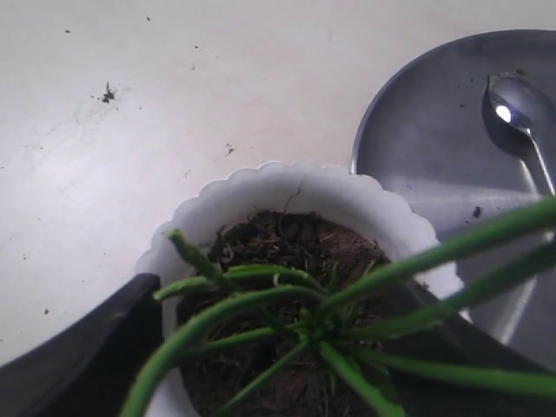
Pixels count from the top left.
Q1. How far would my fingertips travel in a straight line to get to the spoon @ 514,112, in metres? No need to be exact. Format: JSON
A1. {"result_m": 0.24}

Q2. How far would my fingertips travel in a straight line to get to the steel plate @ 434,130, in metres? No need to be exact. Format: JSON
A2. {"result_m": 0.21}

